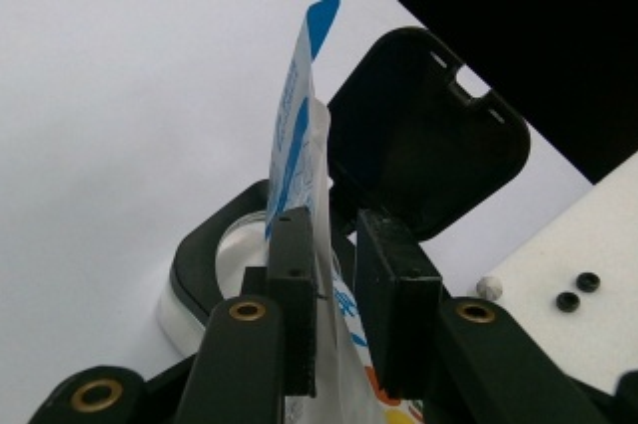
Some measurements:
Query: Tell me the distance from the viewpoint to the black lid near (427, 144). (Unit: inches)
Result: 6.7 inches.
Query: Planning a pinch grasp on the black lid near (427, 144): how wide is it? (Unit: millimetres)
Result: 72 millimetres.
